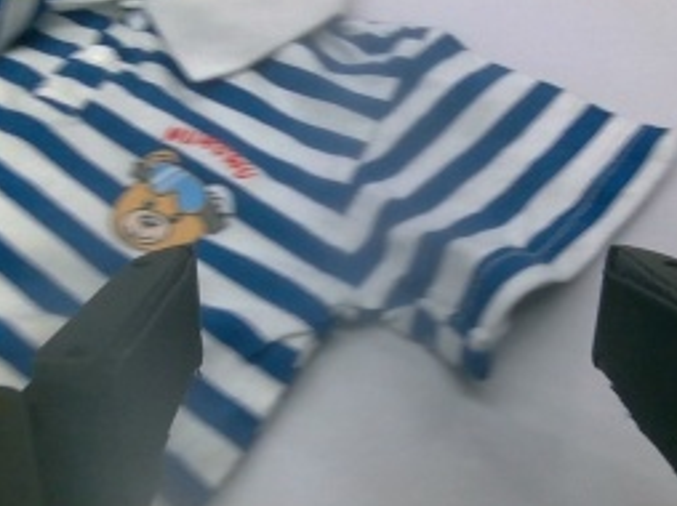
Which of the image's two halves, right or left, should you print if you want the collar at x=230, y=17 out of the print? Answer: Right.
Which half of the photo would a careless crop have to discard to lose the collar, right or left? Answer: Left.
